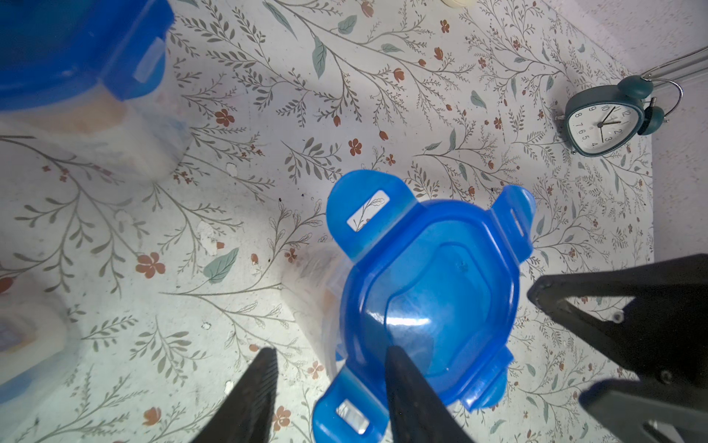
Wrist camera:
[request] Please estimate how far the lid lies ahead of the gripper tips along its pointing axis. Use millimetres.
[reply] around 15 millimetres
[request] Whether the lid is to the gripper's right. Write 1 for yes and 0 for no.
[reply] 1
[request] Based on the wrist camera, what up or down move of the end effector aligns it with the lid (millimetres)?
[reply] up by 18 millimetres
